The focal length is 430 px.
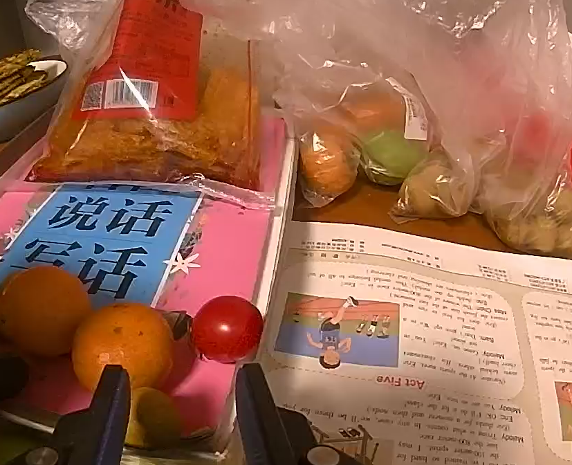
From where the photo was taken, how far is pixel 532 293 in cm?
23.7

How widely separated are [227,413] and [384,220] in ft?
0.576

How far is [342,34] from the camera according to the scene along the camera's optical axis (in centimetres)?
25.0

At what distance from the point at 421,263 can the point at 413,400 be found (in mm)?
95

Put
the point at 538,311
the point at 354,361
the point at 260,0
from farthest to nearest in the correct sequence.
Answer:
the point at 260,0 > the point at 538,311 > the point at 354,361

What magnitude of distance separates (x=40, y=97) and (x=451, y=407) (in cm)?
44.9

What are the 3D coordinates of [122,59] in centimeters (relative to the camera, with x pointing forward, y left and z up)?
(26.1, 10.7, 12.2)

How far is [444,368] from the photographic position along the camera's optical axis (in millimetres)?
193

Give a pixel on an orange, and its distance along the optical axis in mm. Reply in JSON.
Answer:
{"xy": [122, 344], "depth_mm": 143}

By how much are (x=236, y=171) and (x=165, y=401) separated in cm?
17.2

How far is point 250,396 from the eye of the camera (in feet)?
0.314

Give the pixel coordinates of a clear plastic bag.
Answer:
[420, 12]

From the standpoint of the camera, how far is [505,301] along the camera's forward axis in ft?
0.756

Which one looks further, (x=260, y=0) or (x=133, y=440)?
(x=260, y=0)

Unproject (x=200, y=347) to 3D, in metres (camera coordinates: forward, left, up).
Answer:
(0.170, 0.035, -0.048)

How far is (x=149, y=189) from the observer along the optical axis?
0.286m

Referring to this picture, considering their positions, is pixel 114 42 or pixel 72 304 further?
pixel 114 42

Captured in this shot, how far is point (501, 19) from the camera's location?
0.184 m

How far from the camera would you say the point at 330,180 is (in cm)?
28.0
